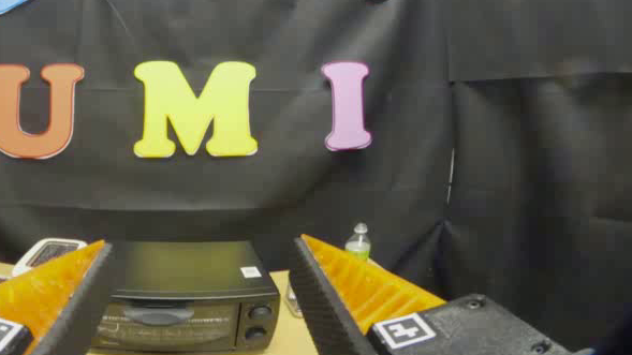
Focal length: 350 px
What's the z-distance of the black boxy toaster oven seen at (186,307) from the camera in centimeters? ~46.7 centimetres
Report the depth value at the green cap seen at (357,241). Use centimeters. ~79.5 centimetres
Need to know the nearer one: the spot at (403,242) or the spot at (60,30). the spot at (60,30)
